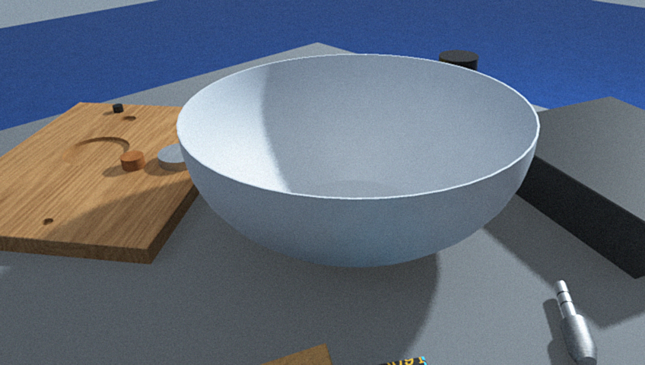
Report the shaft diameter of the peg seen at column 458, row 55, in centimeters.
3.5

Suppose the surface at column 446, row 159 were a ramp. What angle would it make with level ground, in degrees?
39

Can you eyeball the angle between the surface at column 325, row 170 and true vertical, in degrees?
59

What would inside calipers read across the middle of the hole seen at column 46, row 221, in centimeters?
0.8

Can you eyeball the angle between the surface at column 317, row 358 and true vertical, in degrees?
77

